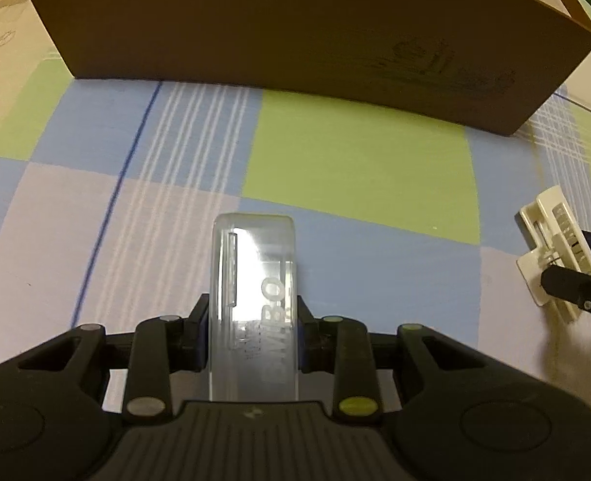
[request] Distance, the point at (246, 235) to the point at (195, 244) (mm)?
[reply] I'd say 74 millimetres.
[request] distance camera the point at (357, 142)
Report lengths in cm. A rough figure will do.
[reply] Maybe 22 centimetres.
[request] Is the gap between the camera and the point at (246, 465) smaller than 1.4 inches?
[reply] No.
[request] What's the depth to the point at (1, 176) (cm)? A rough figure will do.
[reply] Roughly 19 centimetres from the viewpoint.
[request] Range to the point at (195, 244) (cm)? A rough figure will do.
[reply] The point at (195, 244) sits about 19 centimetres away.
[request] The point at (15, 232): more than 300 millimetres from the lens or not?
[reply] No.
